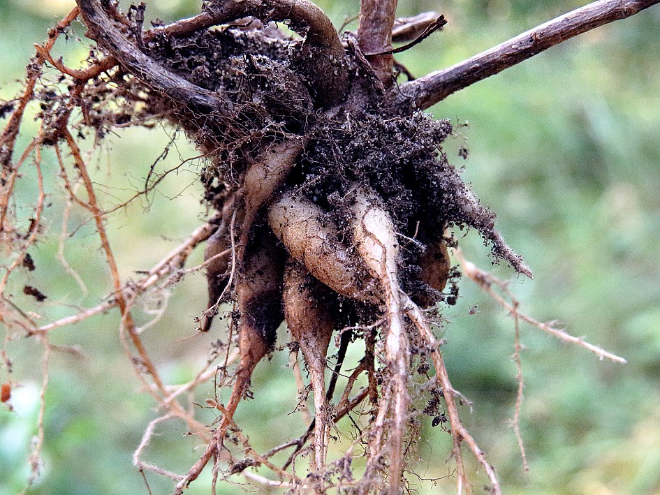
- Tell me the distance from the viewpoint to the light brown root near 397,338. Answer in inches.
- Approx. 13.5 inches.
- Give the true size of the dirt-covered root near 312,340 along its longest axis. Answer in inches.
- Approx. 3.7 inches.
- the depth at the dirt-covered root near 312,340, in inches?
- Approx. 15.4 inches.
